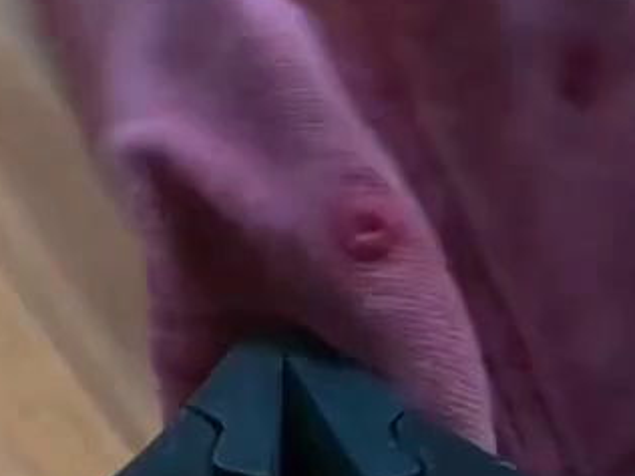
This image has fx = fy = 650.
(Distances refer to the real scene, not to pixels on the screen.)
**Question:** Checking: how far is the spot at pixel (133, 328) from the spot at pixel (175, 452)? Tell me briefly.
**Answer:** My estimate is 5.8 inches.

**Question:** please estimate depth for the spot at pixel (5, 392)
Tell me briefly.
**Answer:** About 7.9 inches from the camera.

**Question:** Camera distance of the spot at pixel (133, 328)? Tell me briefly.
**Answer:** I'd say 8.0 inches.

